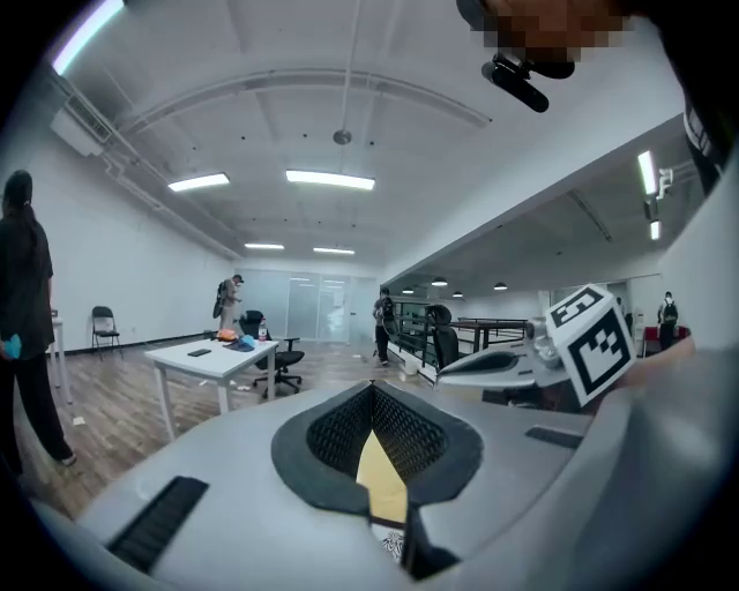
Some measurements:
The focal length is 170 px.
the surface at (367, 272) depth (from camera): 6.14 metres
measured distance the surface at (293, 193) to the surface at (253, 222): 2.34 metres
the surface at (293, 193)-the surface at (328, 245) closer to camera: the surface at (293, 193)
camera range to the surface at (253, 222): 4.78 metres
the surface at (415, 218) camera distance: 3.65 metres
